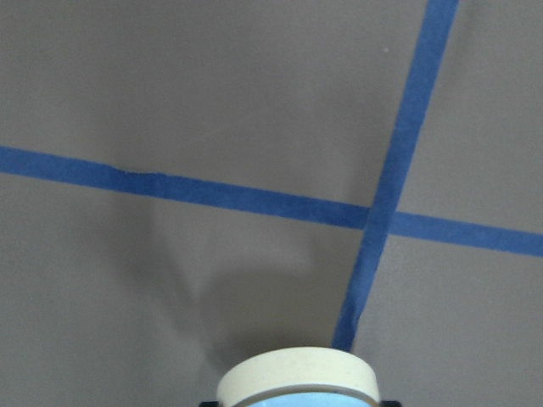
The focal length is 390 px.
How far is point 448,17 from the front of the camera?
126 millimetres

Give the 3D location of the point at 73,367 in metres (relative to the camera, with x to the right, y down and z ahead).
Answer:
(-0.091, 0.075, 0.181)

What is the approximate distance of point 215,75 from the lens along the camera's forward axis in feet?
0.43

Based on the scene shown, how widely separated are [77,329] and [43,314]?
0.01 metres

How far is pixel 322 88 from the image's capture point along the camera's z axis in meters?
0.13

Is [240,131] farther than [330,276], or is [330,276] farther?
[330,276]

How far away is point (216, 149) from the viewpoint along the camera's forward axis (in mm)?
142

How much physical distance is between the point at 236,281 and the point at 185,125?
0.218ft

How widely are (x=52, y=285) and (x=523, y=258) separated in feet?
0.64

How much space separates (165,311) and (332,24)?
0.427 feet

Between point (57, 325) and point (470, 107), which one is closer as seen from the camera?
point (470, 107)

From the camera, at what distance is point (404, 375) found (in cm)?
18.5

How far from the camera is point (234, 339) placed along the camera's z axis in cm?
17.6

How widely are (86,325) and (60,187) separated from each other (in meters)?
0.06

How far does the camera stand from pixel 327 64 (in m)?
0.13

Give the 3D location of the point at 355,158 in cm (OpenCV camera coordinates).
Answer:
(3.1, -1.7, 14.4)

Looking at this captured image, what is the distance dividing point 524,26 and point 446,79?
28mm

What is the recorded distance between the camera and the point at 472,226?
0.15 meters

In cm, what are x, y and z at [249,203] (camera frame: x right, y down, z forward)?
(-0.8, -0.1, 15.0)

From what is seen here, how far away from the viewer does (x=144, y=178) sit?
5.75 inches

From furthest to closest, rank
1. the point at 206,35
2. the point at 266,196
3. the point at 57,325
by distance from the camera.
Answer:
the point at 57,325 > the point at 266,196 > the point at 206,35

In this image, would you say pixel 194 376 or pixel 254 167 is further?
pixel 194 376

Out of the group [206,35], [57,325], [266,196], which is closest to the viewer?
[206,35]
